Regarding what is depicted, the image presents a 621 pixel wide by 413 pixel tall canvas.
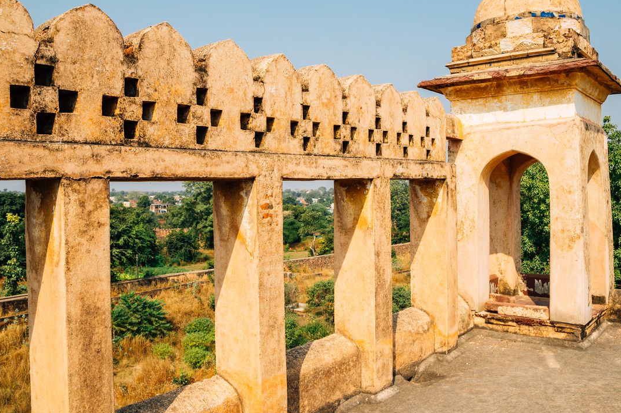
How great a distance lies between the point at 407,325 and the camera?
25.0 ft

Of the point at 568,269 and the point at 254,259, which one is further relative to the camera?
the point at 568,269

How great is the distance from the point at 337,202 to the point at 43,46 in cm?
377

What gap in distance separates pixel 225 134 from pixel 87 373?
212 centimetres

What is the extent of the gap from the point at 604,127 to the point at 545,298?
8.85 m

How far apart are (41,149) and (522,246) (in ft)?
52.3

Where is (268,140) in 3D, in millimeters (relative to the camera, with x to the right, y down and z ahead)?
(-383, -612, 5304)

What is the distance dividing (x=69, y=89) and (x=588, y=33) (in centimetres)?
922

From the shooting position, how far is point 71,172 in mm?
3782

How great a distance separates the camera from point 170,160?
442 centimetres

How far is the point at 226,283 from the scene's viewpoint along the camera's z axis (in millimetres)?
5341

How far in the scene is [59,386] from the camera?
3.83 metres

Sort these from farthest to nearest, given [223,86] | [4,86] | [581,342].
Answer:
[581,342] > [223,86] > [4,86]

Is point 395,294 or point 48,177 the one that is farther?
point 395,294

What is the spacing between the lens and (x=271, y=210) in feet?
17.1

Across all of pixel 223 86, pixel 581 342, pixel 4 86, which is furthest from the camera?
pixel 581 342

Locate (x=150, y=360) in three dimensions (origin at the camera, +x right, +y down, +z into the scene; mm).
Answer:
(-3595, 3453, 13118)

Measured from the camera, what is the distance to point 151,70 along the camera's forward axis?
4319 mm

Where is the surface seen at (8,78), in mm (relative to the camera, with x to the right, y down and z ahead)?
(-1826, -778, 3523)

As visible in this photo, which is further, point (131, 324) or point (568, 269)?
point (131, 324)

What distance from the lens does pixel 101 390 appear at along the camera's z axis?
3939mm

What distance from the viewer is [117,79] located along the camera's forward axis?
13.5 ft

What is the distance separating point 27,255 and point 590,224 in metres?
9.35
